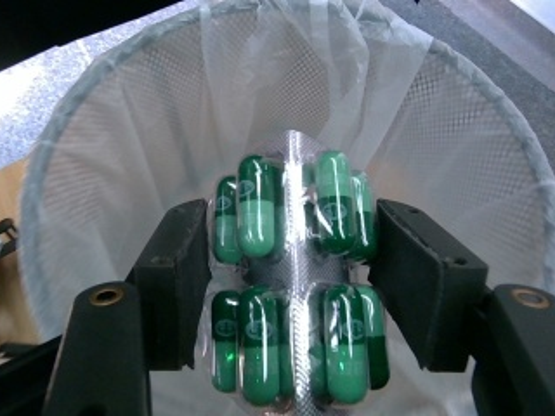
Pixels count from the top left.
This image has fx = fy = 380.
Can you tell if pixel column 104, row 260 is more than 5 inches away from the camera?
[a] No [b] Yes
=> b
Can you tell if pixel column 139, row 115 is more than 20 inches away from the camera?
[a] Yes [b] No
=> b
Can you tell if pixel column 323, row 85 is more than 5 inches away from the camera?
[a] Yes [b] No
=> a
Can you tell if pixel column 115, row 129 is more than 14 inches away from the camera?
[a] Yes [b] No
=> b
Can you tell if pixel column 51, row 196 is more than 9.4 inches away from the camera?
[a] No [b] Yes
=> a
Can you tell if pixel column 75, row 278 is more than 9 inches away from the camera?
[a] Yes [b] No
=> b
